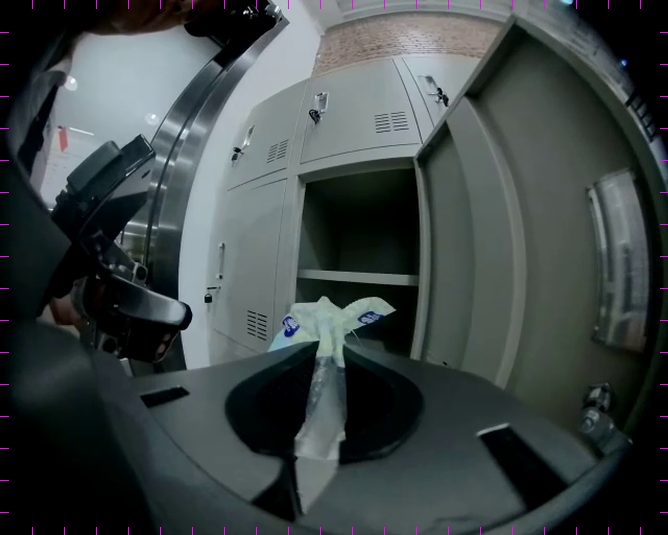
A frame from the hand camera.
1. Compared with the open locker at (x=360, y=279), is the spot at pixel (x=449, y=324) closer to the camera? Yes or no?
yes
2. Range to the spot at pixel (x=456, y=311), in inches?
6.1
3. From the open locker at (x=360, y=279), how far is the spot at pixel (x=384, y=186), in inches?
9.0
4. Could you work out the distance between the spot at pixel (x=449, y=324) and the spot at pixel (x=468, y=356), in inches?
2.0
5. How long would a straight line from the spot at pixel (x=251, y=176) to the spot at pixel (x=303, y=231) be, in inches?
9.1
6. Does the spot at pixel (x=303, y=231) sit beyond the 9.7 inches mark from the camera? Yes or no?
yes
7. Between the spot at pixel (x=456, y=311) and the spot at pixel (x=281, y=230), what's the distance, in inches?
13.3
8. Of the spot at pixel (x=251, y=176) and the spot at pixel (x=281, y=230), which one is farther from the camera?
spot at pixel (x=251, y=176)
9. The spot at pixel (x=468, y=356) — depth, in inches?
4.6
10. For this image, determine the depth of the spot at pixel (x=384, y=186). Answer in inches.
13.5
